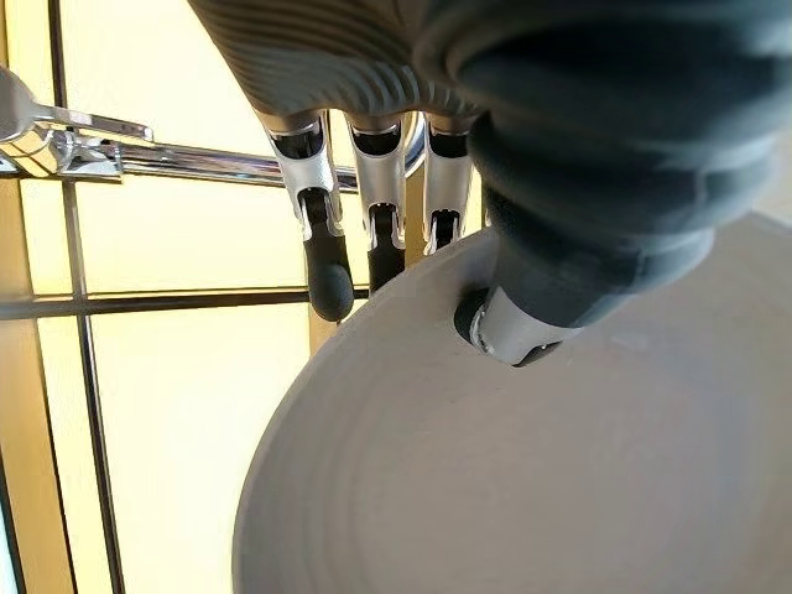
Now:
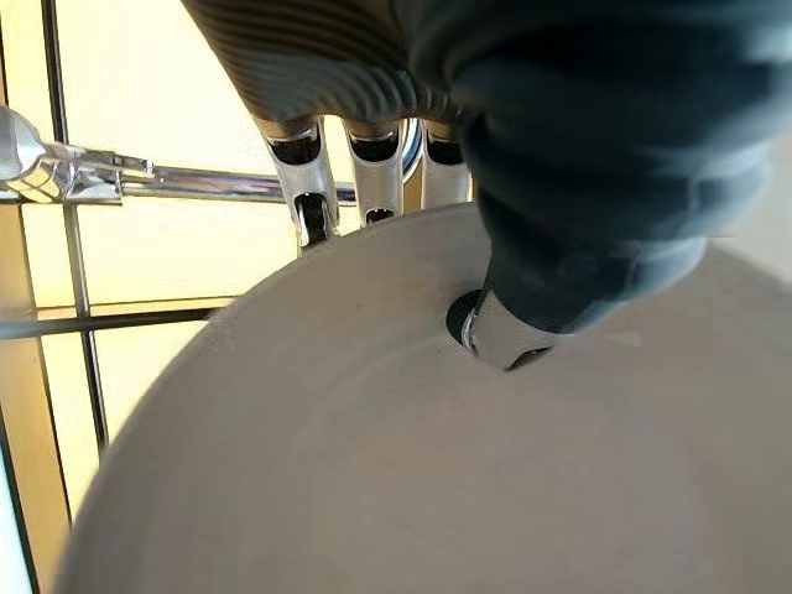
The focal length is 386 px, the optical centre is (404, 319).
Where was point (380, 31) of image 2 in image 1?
on the gripper
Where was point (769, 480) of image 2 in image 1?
out of view
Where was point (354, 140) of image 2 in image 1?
on the gripper
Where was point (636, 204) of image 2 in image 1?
on the gripper
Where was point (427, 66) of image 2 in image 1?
on the gripper
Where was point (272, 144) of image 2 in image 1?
on the gripper
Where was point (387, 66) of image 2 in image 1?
on the gripper
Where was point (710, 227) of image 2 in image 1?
on the gripper
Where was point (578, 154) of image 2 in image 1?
on the gripper
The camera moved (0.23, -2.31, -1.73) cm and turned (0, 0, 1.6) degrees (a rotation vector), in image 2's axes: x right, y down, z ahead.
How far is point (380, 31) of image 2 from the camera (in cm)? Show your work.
Same point in image 1: it moves with the camera, so can't triangulate
Estimated depth ≈ 6.1 cm
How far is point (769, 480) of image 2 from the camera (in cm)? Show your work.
Same point in image 1: out of view, so can't triangulate
Estimated depth ≈ 11.8 cm
